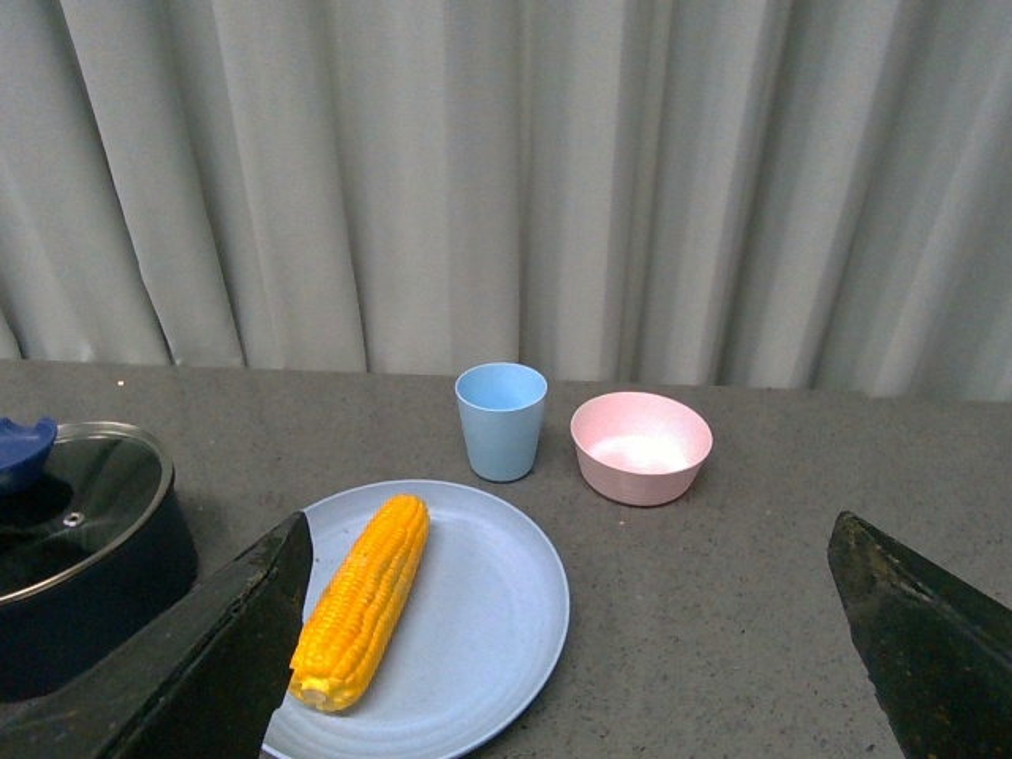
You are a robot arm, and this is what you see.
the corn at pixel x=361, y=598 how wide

48 mm

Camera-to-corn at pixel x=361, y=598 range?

377 mm

